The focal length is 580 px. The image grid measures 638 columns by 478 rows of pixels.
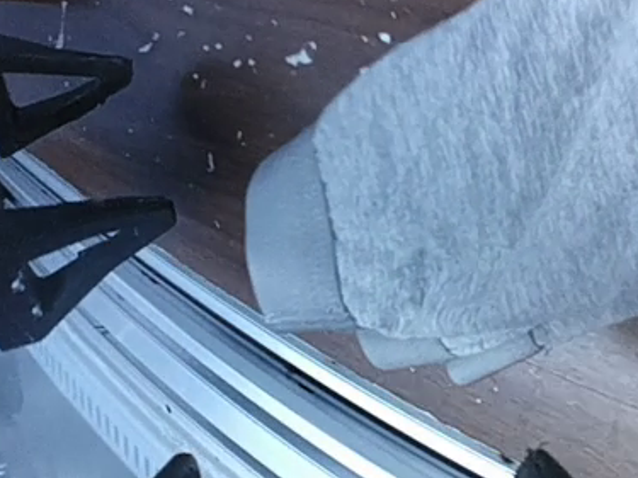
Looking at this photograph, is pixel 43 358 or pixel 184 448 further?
pixel 43 358

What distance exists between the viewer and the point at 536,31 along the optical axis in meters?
0.124

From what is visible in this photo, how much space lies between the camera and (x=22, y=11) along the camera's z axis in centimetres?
36.2

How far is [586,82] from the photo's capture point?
0.380 ft

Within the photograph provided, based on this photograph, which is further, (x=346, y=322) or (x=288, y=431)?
(x=288, y=431)

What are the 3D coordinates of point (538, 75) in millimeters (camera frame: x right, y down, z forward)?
(51, -38, 125)

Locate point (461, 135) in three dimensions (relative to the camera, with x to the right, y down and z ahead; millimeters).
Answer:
(35, -25, 137)

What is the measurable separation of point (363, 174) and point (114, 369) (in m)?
0.237

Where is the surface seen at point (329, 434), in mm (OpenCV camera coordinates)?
(4, 79, 224)

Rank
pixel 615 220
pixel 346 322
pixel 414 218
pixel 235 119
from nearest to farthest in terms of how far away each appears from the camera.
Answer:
pixel 615 220
pixel 414 218
pixel 346 322
pixel 235 119

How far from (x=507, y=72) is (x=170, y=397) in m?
0.242

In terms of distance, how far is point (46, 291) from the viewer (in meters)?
0.205

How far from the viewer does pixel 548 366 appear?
160 mm

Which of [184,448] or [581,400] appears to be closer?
[581,400]

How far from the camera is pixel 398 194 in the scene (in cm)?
14.8

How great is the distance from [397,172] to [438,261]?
1.00 inches

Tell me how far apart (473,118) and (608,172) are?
37 mm

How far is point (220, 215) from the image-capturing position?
0.795 feet

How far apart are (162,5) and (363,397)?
0.197 m

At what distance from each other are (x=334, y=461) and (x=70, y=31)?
279mm

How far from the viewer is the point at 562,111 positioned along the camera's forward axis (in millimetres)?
121

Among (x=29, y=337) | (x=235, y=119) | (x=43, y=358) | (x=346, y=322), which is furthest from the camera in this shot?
(x=43, y=358)

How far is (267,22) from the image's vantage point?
208 millimetres
